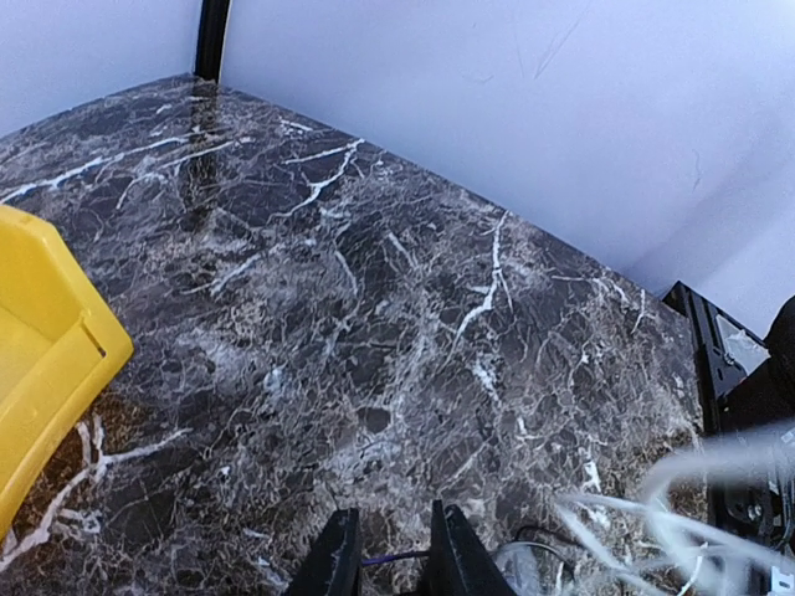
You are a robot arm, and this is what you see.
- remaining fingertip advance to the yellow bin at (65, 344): 5.7 centimetres
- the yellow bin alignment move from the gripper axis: 13.5 centimetres left, then 1.3 centimetres up
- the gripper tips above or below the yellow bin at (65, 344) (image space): below
